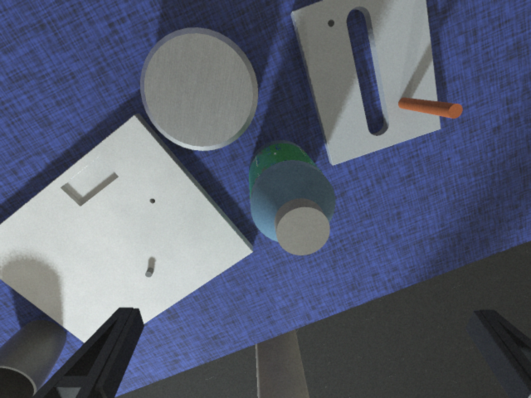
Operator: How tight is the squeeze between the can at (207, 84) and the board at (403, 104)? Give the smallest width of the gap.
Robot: 41 mm
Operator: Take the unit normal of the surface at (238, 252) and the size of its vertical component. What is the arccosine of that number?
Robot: 0 degrees
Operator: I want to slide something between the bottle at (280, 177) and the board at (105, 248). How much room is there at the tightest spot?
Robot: 38 mm
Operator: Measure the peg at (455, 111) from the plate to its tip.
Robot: 68 mm
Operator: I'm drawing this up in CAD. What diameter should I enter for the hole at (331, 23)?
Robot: 5 mm
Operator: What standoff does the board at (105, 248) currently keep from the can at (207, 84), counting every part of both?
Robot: 13 mm
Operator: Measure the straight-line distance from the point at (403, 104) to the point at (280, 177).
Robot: 133 mm
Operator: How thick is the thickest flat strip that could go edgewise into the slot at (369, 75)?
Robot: 19 mm
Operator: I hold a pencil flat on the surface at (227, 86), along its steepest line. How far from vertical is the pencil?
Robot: 90 degrees
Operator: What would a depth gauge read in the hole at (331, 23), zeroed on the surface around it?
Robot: 6 mm
